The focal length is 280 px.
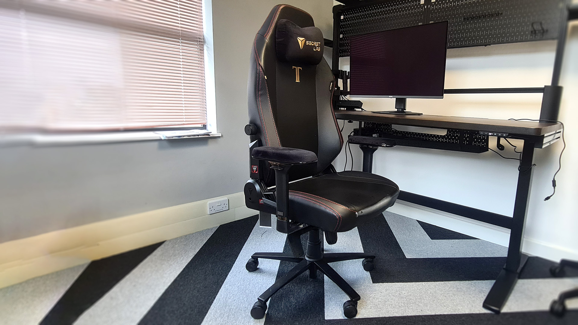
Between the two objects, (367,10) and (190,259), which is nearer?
(190,259)

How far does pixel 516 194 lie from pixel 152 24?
1637 millimetres

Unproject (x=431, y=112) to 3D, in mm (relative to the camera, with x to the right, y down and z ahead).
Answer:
(1013, -355, 2029)

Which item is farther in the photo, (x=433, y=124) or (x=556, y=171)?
(x=433, y=124)

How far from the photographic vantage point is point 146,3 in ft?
1.39

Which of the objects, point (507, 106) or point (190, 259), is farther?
point (507, 106)

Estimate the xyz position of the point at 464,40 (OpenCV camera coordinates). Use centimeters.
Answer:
(98, -68, 159)

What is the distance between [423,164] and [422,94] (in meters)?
0.63

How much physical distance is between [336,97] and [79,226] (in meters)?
2.22

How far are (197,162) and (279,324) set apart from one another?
924mm

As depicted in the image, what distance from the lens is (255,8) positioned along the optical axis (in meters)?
2.00

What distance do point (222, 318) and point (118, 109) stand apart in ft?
3.32

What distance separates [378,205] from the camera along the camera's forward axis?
1.17 metres

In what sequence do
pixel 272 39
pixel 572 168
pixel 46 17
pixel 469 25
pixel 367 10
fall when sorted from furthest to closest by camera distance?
pixel 367 10 > pixel 469 25 > pixel 272 39 > pixel 572 168 > pixel 46 17

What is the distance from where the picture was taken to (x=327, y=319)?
4.04 feet

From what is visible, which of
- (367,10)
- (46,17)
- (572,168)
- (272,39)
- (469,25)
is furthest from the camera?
(367,10)

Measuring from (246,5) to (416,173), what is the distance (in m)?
1.75

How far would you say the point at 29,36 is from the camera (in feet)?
1.05

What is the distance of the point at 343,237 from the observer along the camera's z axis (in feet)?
6.55

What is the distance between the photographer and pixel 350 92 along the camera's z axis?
2168 mm

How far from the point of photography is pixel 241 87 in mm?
1908

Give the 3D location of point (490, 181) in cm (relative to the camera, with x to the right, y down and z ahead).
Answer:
(125, 12, 177)

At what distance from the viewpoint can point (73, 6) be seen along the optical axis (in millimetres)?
352
